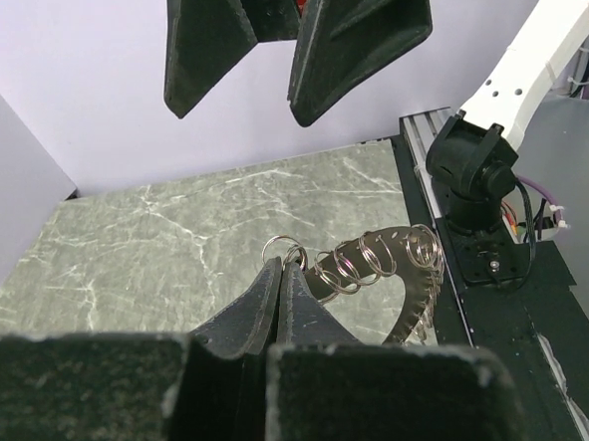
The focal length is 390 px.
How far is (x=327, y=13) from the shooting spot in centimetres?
14.5

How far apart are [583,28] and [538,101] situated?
0.074m

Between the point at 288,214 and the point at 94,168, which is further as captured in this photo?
the point at 94,168

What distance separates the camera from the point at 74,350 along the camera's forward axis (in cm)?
3.3

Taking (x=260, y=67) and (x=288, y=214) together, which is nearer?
(x=288, y=214)

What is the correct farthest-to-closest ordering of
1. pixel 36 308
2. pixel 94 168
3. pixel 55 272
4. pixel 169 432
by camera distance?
pixel 94 168 > pixel 55 272 > pixel 36 308 > pixel 169 432

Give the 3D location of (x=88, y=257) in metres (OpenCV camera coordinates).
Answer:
(-0.359, 0.064, 0.681)

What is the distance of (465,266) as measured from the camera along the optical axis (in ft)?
1.511

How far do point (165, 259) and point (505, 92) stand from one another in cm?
51.8

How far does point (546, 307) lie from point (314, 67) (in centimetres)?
39.9

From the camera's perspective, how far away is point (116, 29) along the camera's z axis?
2.096ft

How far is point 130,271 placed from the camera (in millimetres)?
627

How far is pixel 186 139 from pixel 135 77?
0.475ft

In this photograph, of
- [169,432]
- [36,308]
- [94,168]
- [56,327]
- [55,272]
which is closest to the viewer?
[169,432]

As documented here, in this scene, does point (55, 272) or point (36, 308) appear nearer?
point (36, 308)

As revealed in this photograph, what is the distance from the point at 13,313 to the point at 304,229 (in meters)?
0.488

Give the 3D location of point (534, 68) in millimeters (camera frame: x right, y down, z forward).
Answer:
(237, -151, 379)

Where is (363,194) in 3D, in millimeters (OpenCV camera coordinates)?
(108, -41, 615)

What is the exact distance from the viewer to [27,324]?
1.968 ft

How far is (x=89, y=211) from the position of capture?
78.6 cm

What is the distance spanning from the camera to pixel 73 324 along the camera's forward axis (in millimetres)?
575

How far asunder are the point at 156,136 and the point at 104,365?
807 millimetres

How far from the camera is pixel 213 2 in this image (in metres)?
0.215
